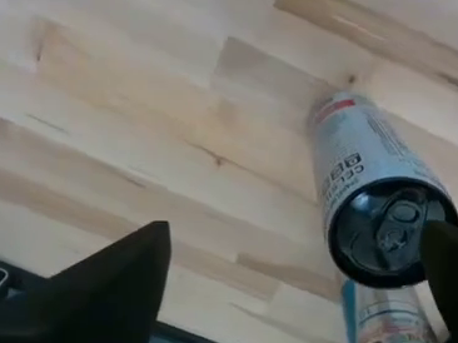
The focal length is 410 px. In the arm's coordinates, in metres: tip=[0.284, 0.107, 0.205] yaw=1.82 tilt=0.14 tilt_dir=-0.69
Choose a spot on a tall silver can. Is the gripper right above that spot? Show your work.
Tall silver can: at (374, 194)
Where the gripper would land: (312, 75)
Error right in the image ≈ 0.027 m
Error up in the image ≈ -0.014 m
Image right, in the arm's axes = (cos(yaw), sin(yaw)) = (cos(1.82), sin(1.82)) = (-0.247, 0.969)
Image up, in the arm's axes = (-sin(yaw), cos(yaw)) = (-0.969, -0.247)
Move = error right × image right + error up × image up = 0.027 × (-0.247, 0.969) + (-0.014) × (-0.969, -0.247) = (0.007, 0.030) m
Goal = tip + move = (0.284, 0.107) + (0.007, 0.030) = (0.291, 0.137) m
Distance to move = √(0.007² + 0.030²) = 0.031 m
Lined up (within 0.02 m)? 0.031 ≥ 0.02, so no
